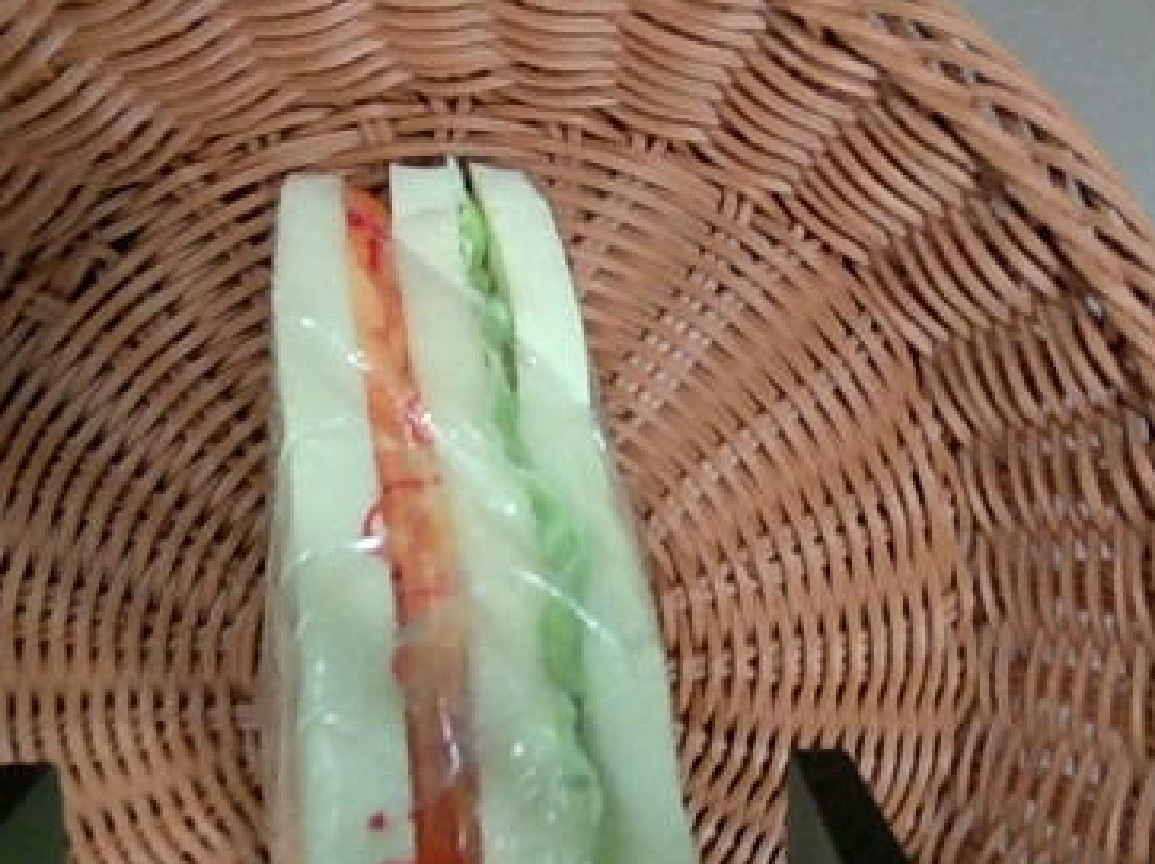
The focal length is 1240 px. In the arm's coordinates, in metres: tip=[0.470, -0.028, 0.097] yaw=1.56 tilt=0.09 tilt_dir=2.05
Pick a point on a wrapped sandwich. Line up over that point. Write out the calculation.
Wrapped sandwich: at (467, 664)
Spot straight below the gripper: (503, 753)
Error right in the image ≈ -0.004 m
Error up in the image ≈ 0.015 m
Image right, in the arm's axes = (cos(yaw), sin(yaw)) = (cos(1.56), sin(1.56)) = (0.011, 1.000)
Image up, in the arm's axes = (-sin(yaw), cos(yaw)) = (-1.000, 0.011)
Move = error right × image right + error up × image up = -0.004 × (0.011, 1.000) + 0.015 × (-1.000, 0.011) = (-0.015, -0.004) m
New position = tip + move = (0.470, -0.028) + (-0.015, -0.004) = (0.455, -0.032) m
Distance to move = √((-0.015)² + (-0.004)²) = 0.016 m
Lined up to begin with (within 0.02 m)? 0.016 < 0.02, so yes
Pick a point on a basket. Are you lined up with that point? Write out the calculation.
Basket: at (907, 406)
Spot straight below the gripper: (503, 753)
Error right in the image ≈ 0.083 m
Error up in the image ≈ 0.031 m
Image right, in the arm's axes = (cos(yaw), sin(yaw)) = (cos(1.56), sin(1.56)) = (0.011, 1.000)
Image up, in the arm's axes = (-sin(yaw), cos(yaw)) = (-1.000, 0.011)
Move = error right × image right + error up × image up = 0.083 × (0.011, 1.000) + 0.031 × (-1.000, 0.011) = (-0.030, 0.083) m
New position = tip + move = (0.470, -0.028) + (-0.030, 0.083) = (0.440, 0.055) m
Distance to move = √((-0.030)² + 0.083²) = 0.088 m
Lined up (within 0.02 m)? 0.088 ≥ 0.02, so no
